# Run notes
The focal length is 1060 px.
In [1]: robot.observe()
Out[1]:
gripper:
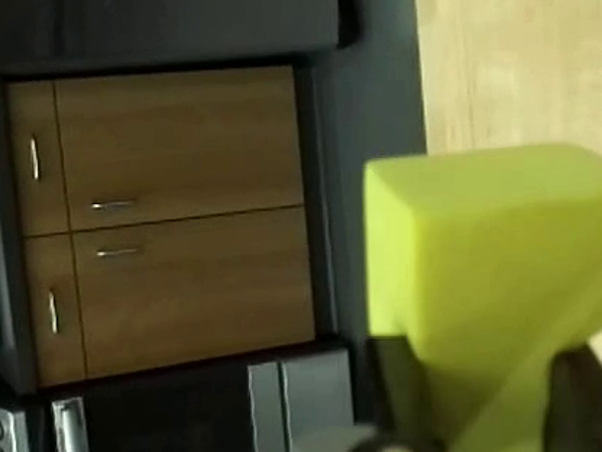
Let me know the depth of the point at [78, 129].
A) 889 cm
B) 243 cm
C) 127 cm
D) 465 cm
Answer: B
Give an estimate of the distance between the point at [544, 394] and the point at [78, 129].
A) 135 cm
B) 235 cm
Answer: B
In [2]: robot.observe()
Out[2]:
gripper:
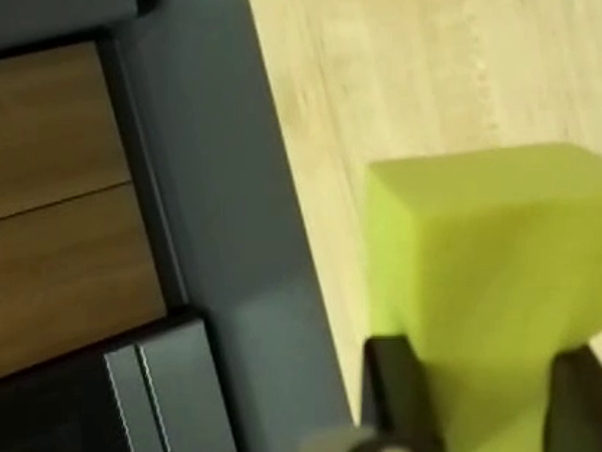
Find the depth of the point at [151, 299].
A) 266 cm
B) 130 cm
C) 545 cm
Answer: A
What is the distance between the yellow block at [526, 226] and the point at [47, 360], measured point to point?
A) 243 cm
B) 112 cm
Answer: A
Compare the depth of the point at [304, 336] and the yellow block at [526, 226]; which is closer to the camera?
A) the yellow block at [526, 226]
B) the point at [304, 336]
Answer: A
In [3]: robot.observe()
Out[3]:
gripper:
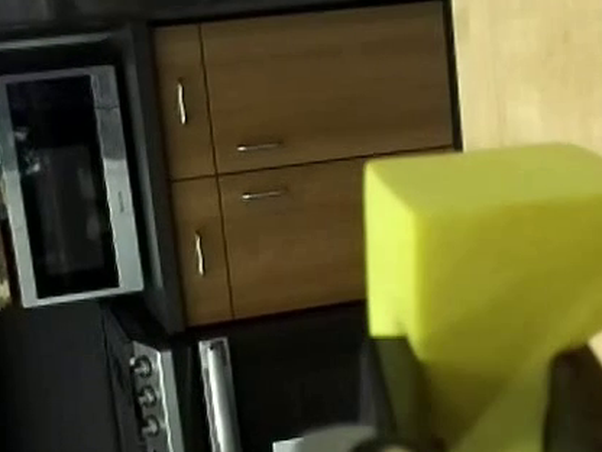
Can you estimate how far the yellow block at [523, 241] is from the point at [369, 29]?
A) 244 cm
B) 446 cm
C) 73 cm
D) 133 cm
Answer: A
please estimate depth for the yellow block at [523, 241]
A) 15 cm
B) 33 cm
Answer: A
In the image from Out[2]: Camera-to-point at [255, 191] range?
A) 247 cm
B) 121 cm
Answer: A
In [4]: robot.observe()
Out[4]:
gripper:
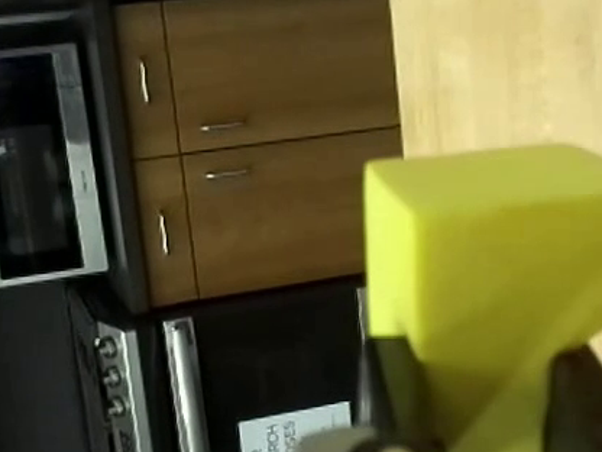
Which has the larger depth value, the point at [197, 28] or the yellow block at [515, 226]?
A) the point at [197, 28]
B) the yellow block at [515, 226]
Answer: A
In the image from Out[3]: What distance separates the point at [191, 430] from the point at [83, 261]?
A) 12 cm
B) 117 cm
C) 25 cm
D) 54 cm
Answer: D
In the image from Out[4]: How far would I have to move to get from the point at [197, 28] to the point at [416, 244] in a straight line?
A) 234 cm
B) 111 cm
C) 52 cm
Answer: A
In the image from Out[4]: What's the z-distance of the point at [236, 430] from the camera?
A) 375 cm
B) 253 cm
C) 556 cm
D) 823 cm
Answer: B
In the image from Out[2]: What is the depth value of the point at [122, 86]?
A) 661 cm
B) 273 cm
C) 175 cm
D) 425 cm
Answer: B
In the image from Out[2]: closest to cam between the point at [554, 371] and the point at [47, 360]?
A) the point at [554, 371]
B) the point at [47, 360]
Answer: A
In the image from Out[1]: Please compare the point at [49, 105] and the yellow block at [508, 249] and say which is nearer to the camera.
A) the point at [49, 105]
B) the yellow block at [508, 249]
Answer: B
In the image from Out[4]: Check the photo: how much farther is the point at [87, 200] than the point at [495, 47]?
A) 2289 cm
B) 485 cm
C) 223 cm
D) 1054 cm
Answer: C
